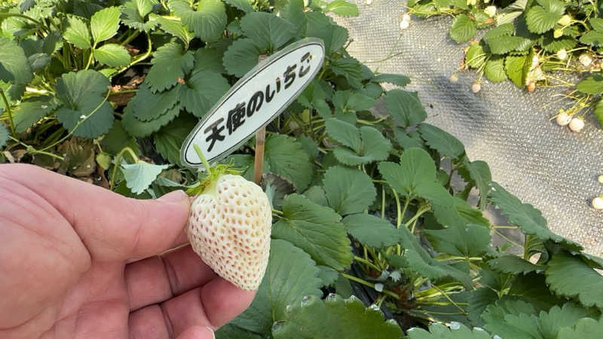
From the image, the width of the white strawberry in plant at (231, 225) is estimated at 41mm.
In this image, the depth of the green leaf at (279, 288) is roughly 338mm.
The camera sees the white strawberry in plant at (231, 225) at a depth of 275mm.
